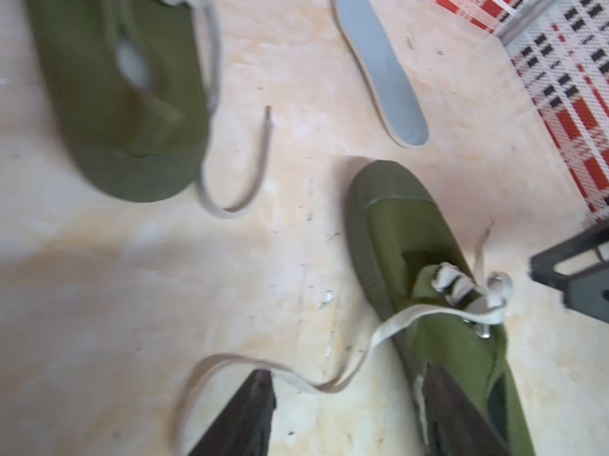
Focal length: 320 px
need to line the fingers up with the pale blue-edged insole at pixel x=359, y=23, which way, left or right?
Right.

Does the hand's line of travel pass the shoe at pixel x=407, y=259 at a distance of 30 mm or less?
Nope.

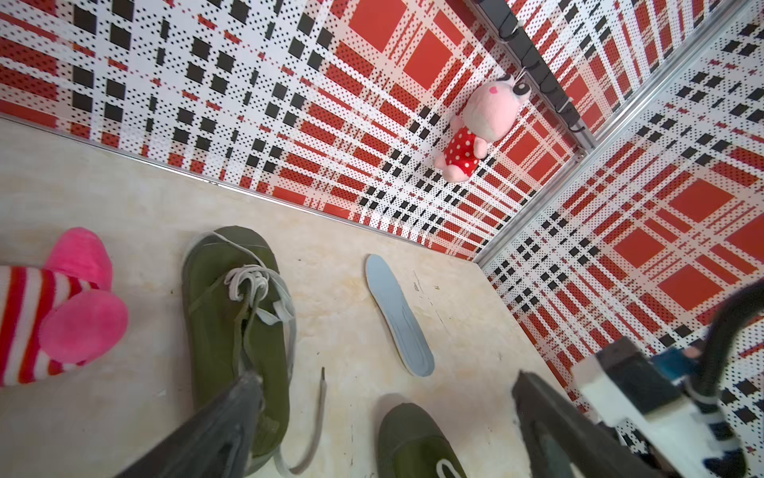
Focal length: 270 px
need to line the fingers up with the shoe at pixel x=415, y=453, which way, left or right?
Right.

